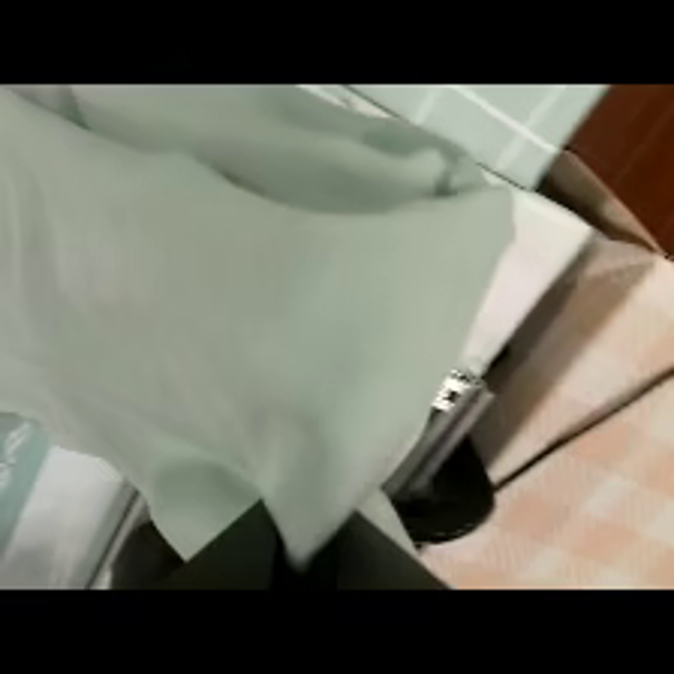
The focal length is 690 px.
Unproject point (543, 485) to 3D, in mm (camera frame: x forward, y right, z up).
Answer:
(474, 172, -76)

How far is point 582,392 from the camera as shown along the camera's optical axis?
443 mm

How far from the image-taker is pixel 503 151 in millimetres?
368

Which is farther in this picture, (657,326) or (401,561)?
(657,326)

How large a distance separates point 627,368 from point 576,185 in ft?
0.412

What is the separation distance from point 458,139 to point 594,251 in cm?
11.0

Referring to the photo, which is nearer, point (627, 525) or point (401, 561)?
point (401, 561)

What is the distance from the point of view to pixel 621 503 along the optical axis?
492 mm

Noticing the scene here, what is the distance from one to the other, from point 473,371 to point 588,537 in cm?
17.9

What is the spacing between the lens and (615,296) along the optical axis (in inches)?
16.34

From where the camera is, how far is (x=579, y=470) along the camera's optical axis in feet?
1.550

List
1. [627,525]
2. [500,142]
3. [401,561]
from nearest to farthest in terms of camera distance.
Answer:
[401,561] < [500,142] < [627,525]

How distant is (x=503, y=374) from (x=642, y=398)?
99mm

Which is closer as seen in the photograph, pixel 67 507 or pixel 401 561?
pixel 401 561

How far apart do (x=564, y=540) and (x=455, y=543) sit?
83 mm

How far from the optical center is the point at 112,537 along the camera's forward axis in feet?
1.447

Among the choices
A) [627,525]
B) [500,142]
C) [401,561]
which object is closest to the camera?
[401,561]

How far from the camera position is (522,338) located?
423 mm

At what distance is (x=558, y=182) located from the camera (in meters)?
0.385

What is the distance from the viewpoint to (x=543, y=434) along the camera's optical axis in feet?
1.491

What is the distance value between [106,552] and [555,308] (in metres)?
0.319

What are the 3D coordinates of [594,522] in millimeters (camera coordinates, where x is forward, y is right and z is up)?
(497, 217, -105)

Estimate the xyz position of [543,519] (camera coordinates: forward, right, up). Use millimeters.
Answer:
(489, 177, -102)
